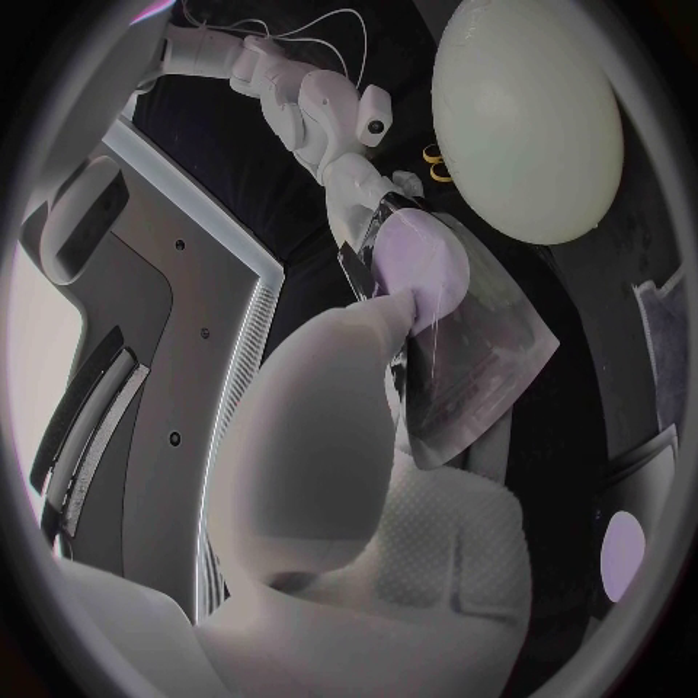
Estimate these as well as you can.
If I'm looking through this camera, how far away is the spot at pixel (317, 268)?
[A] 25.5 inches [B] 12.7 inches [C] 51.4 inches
C
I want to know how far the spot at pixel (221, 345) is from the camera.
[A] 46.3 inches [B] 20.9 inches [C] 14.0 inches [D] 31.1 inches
A
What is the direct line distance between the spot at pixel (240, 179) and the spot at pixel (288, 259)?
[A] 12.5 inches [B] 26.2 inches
B
